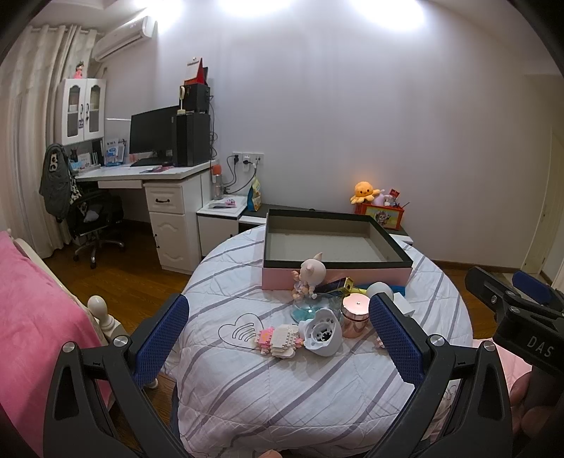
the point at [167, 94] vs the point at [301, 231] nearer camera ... point at [301, 231]
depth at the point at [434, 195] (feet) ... 4.6
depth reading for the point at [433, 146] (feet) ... 4.1
